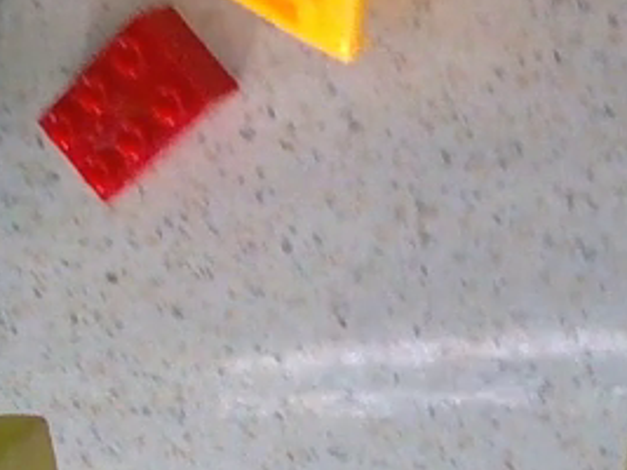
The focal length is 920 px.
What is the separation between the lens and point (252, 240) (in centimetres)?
27.3

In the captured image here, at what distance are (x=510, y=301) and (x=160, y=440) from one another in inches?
5.10

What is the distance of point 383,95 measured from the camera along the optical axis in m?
0.24

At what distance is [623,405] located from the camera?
0.823 feet

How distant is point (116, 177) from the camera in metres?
0.26

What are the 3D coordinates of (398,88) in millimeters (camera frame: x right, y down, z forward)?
(22, -39, 240)

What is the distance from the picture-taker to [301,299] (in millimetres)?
274

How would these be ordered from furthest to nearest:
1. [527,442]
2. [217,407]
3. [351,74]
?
[217,407]
[527,442]
[351,74]

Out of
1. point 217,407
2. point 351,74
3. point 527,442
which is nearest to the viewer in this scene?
point 351,74

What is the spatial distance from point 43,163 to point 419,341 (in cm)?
12.8

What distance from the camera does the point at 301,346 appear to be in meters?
0.28

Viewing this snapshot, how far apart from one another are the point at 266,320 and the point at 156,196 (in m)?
0.05

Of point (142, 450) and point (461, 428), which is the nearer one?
point (461, 428)

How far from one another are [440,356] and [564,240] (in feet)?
0.17

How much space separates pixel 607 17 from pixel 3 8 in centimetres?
17.6

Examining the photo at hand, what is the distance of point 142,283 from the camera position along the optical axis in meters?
0.29

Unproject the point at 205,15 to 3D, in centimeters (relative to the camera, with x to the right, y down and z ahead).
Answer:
(-3.0, -6.1, 25.1)

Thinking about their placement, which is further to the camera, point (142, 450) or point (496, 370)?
point (142, 450)

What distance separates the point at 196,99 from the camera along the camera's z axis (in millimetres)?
240

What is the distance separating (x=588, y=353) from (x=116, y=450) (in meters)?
0.16

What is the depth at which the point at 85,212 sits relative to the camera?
0.952 ft

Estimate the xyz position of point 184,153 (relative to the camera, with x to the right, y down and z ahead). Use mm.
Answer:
(-38, -24, 270)
